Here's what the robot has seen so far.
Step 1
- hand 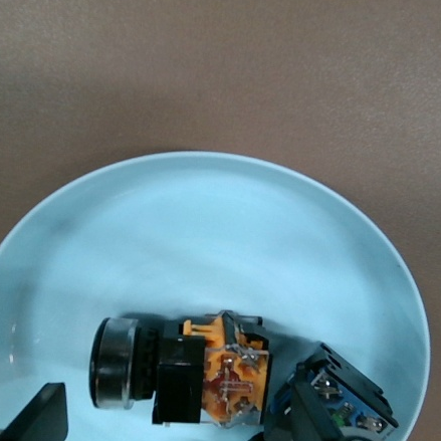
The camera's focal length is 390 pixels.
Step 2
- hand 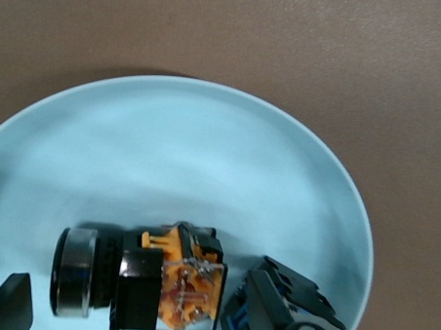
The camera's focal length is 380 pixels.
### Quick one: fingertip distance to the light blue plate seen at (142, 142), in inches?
It's 2.4 in.

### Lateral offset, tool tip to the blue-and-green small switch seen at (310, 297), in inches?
2.9 in right, roughly.

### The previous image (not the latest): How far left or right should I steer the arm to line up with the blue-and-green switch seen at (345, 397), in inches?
Estimate: 2.6 in right.

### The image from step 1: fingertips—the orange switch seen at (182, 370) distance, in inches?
Close to 1.0 in.

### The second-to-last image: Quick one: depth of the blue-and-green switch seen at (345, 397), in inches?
Roughly 6.0 in from the viewpoint.

